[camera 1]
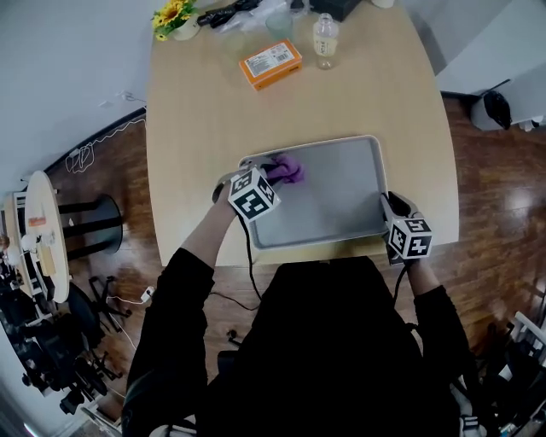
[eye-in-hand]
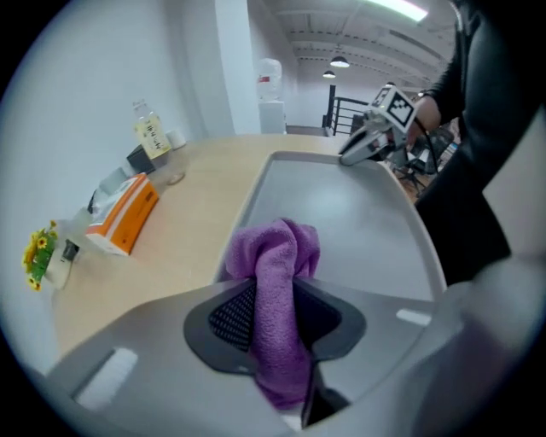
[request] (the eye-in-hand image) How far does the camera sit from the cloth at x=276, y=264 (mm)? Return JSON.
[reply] {"result_mm": 97}
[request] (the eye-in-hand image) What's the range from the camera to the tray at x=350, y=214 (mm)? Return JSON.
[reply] {"result_mm": 173}
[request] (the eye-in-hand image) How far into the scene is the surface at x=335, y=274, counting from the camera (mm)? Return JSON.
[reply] {"result_mm": 121}
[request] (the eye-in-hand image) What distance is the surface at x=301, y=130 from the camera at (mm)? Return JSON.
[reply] {"result_mm": 3246}
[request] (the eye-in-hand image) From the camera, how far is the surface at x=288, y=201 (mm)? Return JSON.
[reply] {"result_mm": 194}
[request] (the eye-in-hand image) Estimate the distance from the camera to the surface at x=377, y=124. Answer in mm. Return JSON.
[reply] {"result_mm": 178}
